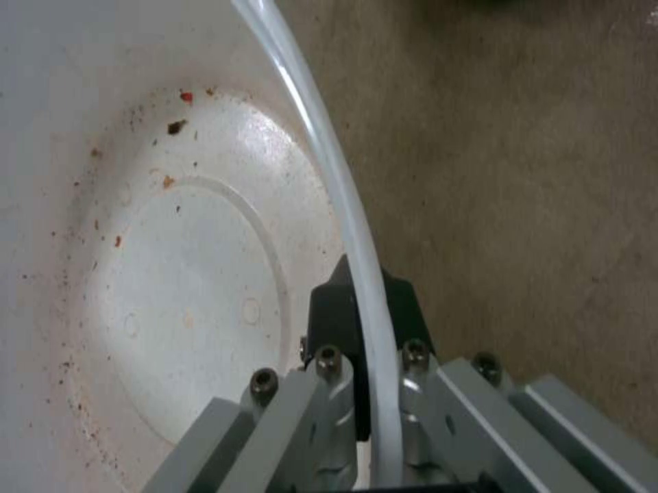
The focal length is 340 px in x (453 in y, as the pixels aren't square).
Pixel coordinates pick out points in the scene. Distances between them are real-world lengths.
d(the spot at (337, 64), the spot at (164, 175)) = 57.4 cm
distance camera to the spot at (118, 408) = 20.5 cm
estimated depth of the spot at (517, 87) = 58.0 cm
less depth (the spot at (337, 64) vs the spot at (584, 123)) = The spot at (584, 123)
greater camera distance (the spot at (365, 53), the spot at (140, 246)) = The spot at (365, 53)
